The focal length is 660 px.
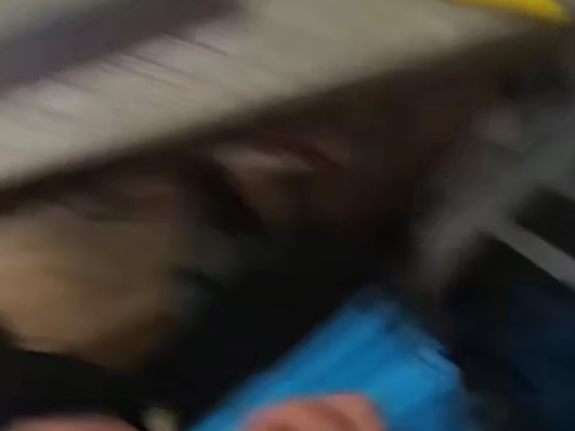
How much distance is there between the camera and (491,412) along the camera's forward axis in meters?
0.635

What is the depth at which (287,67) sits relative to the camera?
1.228 ft

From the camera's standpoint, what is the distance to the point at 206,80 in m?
0.370

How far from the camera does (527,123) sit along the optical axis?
0.689 metres

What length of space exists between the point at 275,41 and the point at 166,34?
0.061 m

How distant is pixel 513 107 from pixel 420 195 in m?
0.136

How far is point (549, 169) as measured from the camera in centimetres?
69.5

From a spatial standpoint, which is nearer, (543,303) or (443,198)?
(543,303)

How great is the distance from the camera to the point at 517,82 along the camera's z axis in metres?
0.690

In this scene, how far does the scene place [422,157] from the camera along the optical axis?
0.727 m

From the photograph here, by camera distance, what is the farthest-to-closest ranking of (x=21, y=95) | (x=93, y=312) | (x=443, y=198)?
(x=93, y=312) > (x=443, y=198) > (x=21, y=95)

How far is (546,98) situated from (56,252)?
664 millimetres

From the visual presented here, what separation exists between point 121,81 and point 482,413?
47.6 cm

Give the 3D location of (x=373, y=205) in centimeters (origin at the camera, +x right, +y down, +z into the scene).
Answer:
(10.0, -1.2, 75.3)

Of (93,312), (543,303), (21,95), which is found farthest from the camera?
(93,312)

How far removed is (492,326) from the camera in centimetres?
65.5

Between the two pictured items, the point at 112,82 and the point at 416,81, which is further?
the point at 416,81

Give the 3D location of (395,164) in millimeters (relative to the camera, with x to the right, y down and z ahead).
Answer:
(124, -58, 741)

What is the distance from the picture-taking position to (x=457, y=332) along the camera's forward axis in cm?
68.3

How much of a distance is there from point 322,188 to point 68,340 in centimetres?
48.3

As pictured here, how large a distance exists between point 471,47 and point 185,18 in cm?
16.0

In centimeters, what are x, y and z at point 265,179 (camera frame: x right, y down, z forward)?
(-2.2, -4.2, 76.4)
